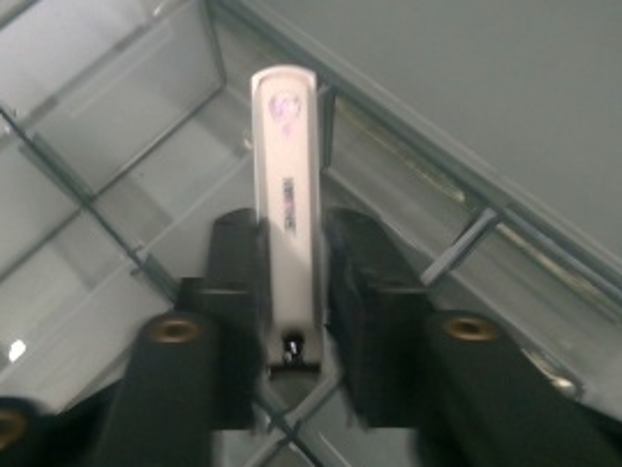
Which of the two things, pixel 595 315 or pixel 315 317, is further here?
pixel 595 315

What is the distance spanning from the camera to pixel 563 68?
0.17 m

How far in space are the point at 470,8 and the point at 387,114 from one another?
65mm

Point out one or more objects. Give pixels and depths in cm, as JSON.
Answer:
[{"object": "white nail clipper", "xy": [287, 160], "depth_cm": 9.4}]

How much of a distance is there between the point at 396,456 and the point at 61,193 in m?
0.12

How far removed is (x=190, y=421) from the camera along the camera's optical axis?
5.0 centimetres

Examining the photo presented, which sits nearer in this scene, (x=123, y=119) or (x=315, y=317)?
(x=315, y=317)

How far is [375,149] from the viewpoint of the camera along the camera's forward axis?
0.17m

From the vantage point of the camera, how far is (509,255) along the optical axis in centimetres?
15.3

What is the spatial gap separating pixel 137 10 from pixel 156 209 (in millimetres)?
78

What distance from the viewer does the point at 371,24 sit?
0.18 m

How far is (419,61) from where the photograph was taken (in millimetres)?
171

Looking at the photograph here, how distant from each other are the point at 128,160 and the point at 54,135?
0.03 meters

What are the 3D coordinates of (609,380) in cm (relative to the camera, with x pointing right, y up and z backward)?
(7.8, -3.9, -14.5)

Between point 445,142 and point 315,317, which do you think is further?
point 445,142

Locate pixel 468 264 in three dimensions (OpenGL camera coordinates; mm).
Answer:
(45, -9, -152)

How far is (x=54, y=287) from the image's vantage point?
0.493 ft

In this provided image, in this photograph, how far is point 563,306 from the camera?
150 millimetres
